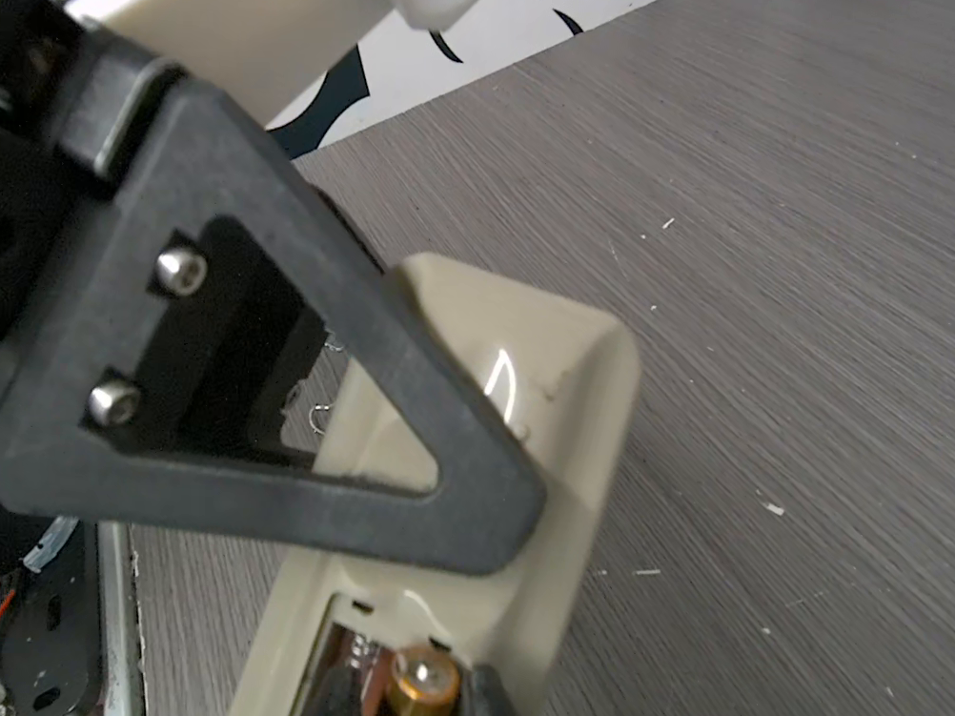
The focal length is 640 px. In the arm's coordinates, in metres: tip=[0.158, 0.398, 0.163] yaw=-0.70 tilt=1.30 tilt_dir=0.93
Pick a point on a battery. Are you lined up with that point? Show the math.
Battery: at (418, 703)
Where the gripper would land, going straight down: (407, 698)
Gap right in the picture ≈ 0.003 m
Gap up in the picture ≈ -0.002 m
Picture right, in the arm's axes = (cos(yaw), sin(yaw)) = (cos(-0.70), sin(-0.70)) = (0.765, -0.644)
Picture up, in the arm's axes = (-sin(yaw), cos(yaw)) = (0.644, 0.765)
Move = gap right × picture right + gap up × picture up = 0.003 × (0.765, -0.644) + (-0.002) × (0.644, 0.765) = (0.001, -0.003) m
New position = tip + move = (0.158, 0.398) + (0.001, -0.003) = (0.159, 0.395) m
Distance to move = √(0.001² + (-0.003)²) = 0.003 m
Lined up (within 0.02 m)? 0.003 < 0.02, so yes
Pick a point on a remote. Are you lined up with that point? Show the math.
Remote: at (573, 386)
Where the gripper would land, going straight down: (407, 698)
Gap right in the picture ≈ 0.032 m
Gap up in the picture ≈ 0.033 m
Picture right, in the arm's axes = (cos(yaw), sin(yaw)) = (cos(-0.70), sin(-0.70)) = (0.765, -0.644)
Picture up, in the arm's axes = (-sin(yaw), cos(yaw)) = (0.644, 0.765)
Move = gap right × picture right + gap up × picture up = 0.032 × (0.765, -0.644) + 0.033 × (0.644, 0.765) = (0.046, 0.005) m
New position = tip + move = (0.158, 0.398) + (0.046, 0.005) = (0.204, 0.403) m
Distance to move = √(0.046² + 0.005²) = 0.046 m
Lined up (within 0.02 m)? 0.046 ≥ 0.02, so no
